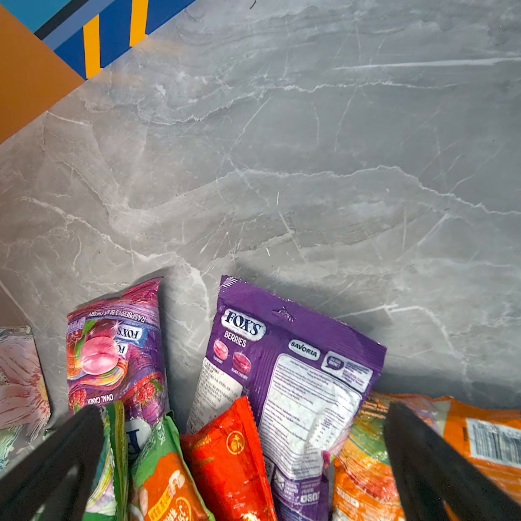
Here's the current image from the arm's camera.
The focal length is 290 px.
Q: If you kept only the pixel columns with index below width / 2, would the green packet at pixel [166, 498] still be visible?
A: yes
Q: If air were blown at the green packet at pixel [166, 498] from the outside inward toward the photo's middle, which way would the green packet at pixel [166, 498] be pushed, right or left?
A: right
